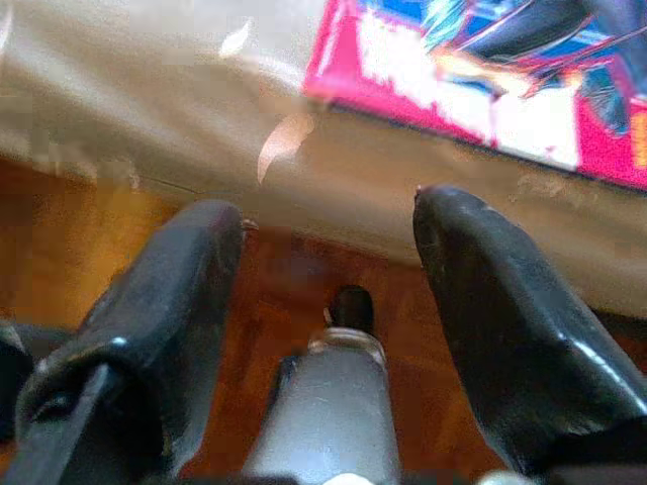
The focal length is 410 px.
the point at (534, 280) compared to the point at (279, 188), nearer: the point at (534, 280)
the point at (592, 271) depth (from camera): 25 cm
the point at (191, 425) vs the point at (151, 150) closest: the point at (191, 425)
distance from the point at (151, 150) to the point at (282, 84): 11 cm
the point at (592, 271) / the point at (191, 425) distance: 27 cm
